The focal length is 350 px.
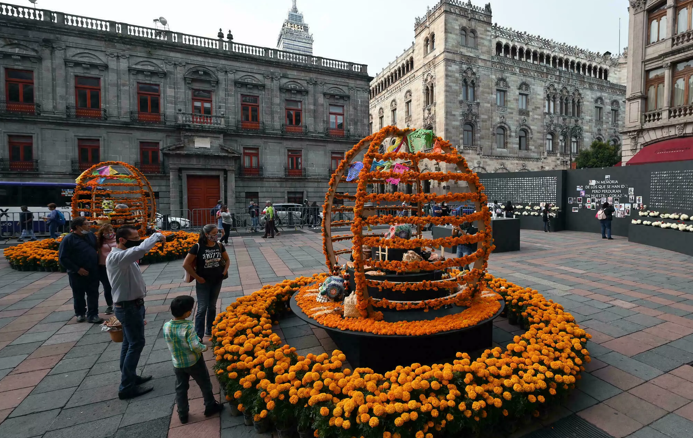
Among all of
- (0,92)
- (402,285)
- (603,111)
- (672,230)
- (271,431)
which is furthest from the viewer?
(603,111)

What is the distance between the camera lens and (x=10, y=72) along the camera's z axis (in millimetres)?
21531

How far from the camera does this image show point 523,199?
20.1 metres

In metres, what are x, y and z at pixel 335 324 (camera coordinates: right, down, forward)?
(-0.13, 1.30, 4.30)

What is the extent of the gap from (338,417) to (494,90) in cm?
3759

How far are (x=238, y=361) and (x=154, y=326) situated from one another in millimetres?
2876

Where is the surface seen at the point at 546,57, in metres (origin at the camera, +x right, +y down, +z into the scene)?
(22.02, -17.83, 37.58)

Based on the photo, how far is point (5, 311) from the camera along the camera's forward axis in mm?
6754

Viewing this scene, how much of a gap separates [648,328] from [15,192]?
2658 cm

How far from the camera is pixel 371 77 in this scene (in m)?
29.0

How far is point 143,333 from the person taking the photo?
432 centimetres

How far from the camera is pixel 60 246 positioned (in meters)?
5.72

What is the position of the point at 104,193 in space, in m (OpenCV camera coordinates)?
(-8.07, -0.85, 12.03)

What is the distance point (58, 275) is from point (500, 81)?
37305 millimetres

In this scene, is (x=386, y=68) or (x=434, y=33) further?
(x=386, y=68)

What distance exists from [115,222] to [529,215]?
65.2 feet

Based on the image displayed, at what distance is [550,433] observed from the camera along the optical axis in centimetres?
317

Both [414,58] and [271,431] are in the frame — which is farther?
[414,58]

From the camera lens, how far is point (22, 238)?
15.9 m

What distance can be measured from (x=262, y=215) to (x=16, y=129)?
15010 millimetres

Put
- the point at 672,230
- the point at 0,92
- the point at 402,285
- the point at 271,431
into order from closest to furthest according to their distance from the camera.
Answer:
the point at 271,431 < the point at 402,285 < the point at 672,230 < the point at 0,92

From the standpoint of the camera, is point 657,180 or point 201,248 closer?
point 201,248

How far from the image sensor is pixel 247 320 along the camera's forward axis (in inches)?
186
